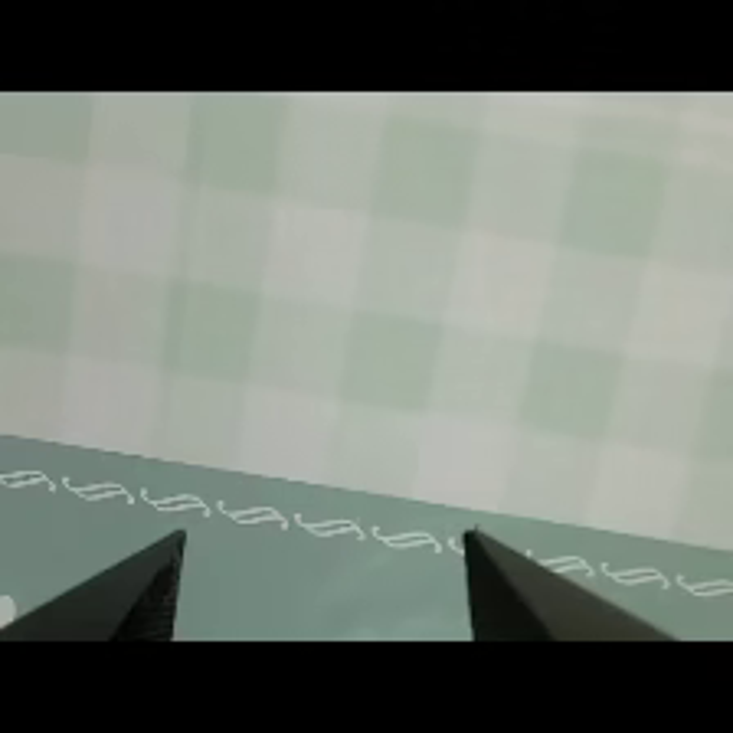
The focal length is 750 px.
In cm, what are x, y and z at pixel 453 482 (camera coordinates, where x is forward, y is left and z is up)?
(33.5, -6.0, -3.3)

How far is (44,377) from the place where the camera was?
0.330 m

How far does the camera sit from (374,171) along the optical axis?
31.4cm

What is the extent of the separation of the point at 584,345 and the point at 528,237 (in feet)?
0.173

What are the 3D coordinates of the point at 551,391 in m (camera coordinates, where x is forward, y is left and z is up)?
(0.328, -0.102, 0.008)

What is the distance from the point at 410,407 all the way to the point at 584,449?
7.9 centimetres

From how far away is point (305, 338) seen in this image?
0.326 m

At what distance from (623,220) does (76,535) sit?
27.5 centimetres

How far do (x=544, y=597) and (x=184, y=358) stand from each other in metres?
0.213

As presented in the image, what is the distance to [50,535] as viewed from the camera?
34.0 centimetres

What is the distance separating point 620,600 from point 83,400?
0.843ft

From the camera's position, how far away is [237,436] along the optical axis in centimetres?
33.3

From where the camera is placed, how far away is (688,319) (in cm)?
32.3

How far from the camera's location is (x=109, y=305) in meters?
0.325

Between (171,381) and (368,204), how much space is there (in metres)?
0.114

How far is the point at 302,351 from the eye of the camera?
0.327 meters

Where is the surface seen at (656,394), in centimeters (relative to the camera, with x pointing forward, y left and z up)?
(32.8, -14.7, 0.6)

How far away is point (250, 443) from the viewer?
1.093 feet
